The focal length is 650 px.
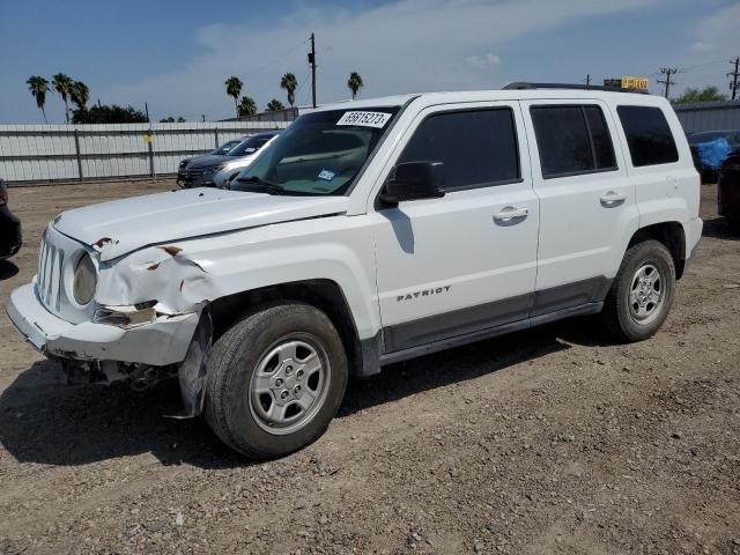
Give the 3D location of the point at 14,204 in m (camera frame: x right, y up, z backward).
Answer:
(-10.10, 2.09, -18.45)

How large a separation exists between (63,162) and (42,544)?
27.8 metres

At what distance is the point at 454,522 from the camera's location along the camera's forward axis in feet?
9.75

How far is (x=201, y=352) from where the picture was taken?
3299 mm

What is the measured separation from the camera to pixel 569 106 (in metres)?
4.74

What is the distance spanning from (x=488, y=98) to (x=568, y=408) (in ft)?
6.87

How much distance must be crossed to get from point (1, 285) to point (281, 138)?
4581mm

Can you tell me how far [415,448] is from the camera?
3670 millimetres

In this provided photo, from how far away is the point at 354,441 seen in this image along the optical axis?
12.4ft

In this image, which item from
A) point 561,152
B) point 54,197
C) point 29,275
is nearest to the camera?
point 561,152

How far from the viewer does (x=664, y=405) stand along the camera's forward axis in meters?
4.21

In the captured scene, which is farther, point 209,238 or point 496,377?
point 496,377

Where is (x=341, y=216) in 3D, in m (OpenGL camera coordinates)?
(-0.16, 0.34, -3.63)

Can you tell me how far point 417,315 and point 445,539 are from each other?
1.44 metres

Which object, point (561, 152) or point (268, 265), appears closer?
point (268, 265)

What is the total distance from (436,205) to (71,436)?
2.58m

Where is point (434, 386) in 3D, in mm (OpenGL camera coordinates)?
(451, -768, -4566)

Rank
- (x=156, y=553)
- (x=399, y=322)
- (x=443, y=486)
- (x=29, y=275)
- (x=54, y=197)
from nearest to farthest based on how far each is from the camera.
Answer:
(x=156, y=553), (x=443, y=486), (x=399, y=322), (x=29, y=275), (x=54, y=197)

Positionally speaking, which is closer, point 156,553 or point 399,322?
point 156,553

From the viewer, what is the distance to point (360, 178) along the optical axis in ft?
12.3

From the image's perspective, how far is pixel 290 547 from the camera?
2818 millimetres

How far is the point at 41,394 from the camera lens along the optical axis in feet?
14.4

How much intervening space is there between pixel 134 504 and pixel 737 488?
2965 mm
